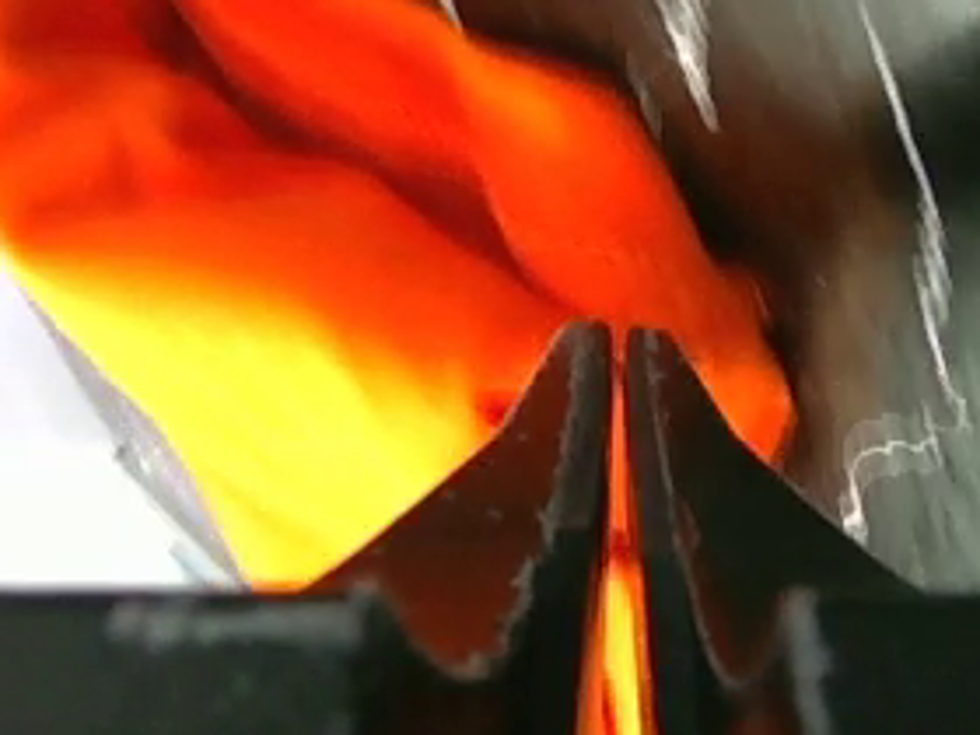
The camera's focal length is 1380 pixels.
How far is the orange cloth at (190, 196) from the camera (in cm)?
19.6
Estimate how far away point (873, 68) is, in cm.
12.9
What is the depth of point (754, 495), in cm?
9.6
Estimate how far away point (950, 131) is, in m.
0.126
